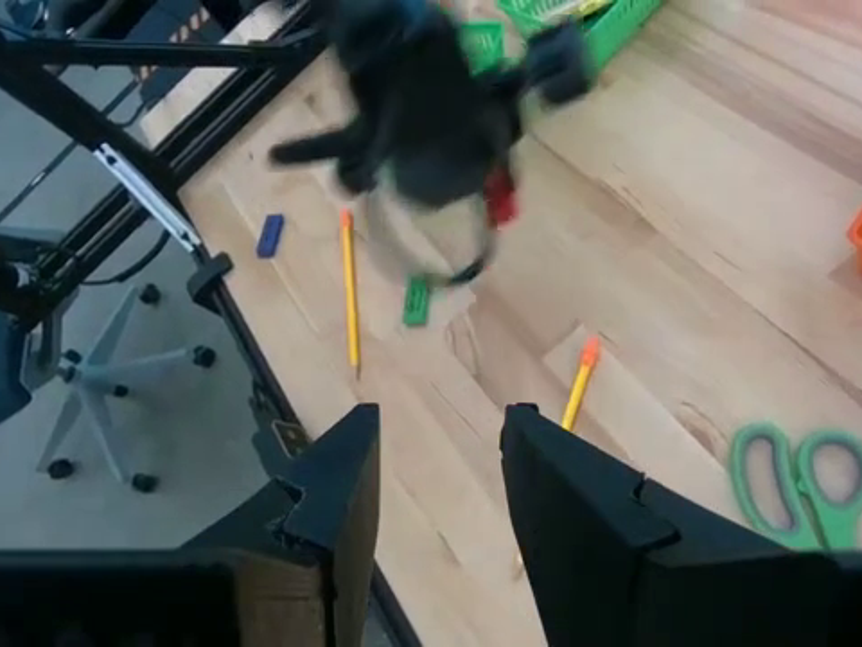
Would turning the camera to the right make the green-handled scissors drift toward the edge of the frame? no
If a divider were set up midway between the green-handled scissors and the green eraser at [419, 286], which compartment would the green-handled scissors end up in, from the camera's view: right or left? right
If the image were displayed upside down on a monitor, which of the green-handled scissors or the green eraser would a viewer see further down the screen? the green eraser
